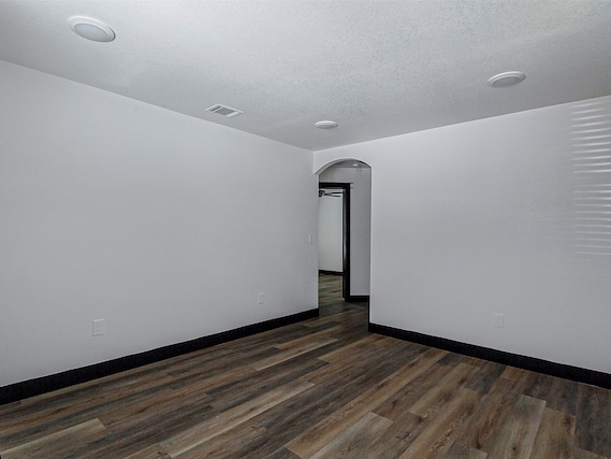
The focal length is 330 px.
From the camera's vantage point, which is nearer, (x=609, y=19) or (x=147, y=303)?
(x=609, y=19)

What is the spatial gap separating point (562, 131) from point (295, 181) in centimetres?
306

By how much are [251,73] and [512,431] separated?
3160 mm

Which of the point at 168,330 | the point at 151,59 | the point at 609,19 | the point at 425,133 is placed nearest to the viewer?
the point at 609,19

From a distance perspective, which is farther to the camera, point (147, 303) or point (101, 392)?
point (147, 303)

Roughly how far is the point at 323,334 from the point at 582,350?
8.47 feet

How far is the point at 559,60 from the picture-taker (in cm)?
238

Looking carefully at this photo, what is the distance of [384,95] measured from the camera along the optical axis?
9.81ft

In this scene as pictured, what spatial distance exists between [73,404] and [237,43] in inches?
113

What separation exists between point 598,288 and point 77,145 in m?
4.72

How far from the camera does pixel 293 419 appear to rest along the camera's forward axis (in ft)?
7.68

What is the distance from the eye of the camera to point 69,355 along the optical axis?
271 cm

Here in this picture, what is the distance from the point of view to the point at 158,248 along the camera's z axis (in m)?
3.30

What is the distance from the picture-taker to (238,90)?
2.90 meters

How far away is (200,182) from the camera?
3.68m

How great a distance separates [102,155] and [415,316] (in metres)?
3.81

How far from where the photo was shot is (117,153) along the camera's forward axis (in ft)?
9.87

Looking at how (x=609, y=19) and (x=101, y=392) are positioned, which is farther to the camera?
(x=101, y=392)

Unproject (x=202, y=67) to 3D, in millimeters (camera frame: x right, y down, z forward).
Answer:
(-779, -1223, 2470)

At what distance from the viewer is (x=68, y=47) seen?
221cm

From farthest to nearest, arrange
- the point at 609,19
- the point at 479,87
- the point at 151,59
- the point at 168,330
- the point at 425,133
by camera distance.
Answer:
1. the point at 425,133
2. the point at 168,330
3. the point at 479,87
4. the point at 151,59
5. the point at 609,19

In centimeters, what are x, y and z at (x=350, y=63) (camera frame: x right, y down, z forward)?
(33, -120, 242)

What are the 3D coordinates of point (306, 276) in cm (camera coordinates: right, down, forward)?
(1, 72, 506)
